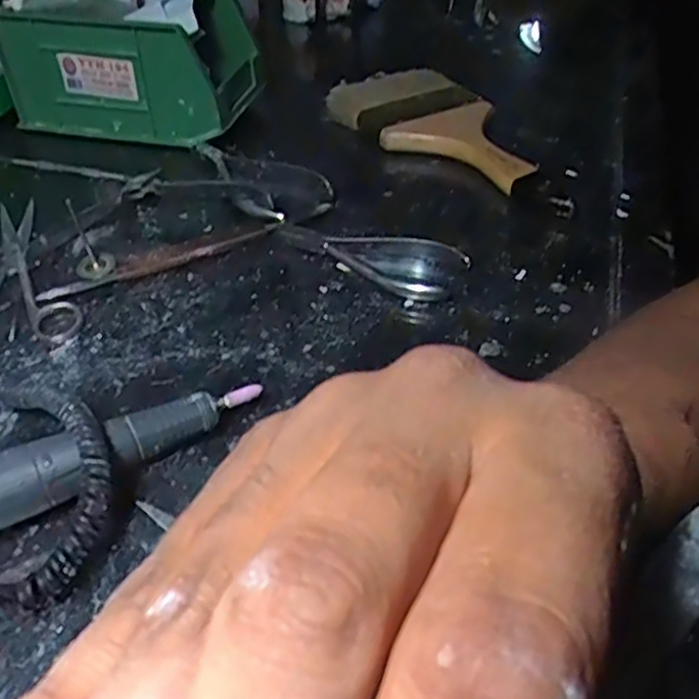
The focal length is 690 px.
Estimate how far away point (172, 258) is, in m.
0.389
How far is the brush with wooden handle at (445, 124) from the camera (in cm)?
51.9
